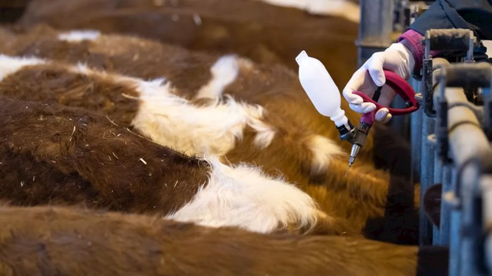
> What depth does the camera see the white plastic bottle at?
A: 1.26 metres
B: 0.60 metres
A
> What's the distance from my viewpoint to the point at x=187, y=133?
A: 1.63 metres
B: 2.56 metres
A
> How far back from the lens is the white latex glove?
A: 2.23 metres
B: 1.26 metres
B
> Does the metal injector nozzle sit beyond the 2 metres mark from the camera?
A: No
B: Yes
A
